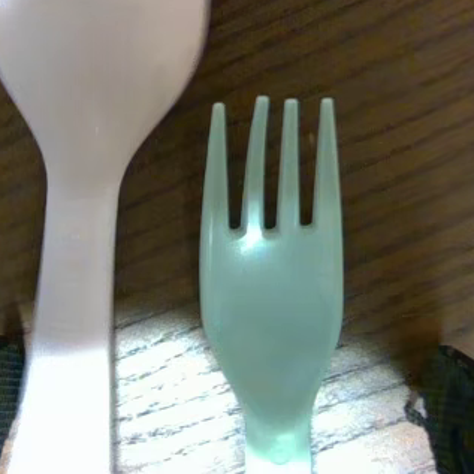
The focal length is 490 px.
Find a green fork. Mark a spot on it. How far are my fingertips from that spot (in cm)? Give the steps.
Where the fingertips would meet: at (217, 381), depth ≈ 9.5 cm
Green fork: at (268, 280), depth ≈ 8.6 cm
Ahead = object depth − fingertip depth = 8.6 − 9.5 = -0.9 cm
Right of the fingertips ≈ 0.9 cm
Down from the fingertips ≈ -2.1 cm
Distance = √(ahead² + right² + down²) = √((-0.9)² + 0.9² + (-2.1)²) = 2.5 cm
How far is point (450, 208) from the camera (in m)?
0.087
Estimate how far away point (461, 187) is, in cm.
8.6
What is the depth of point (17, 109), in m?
0.085
